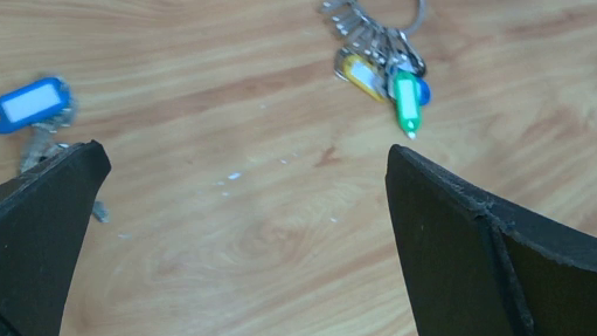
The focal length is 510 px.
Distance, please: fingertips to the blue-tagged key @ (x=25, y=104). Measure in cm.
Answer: About 18.3 cm from the blue-tagged key @ (x=25, y=104).
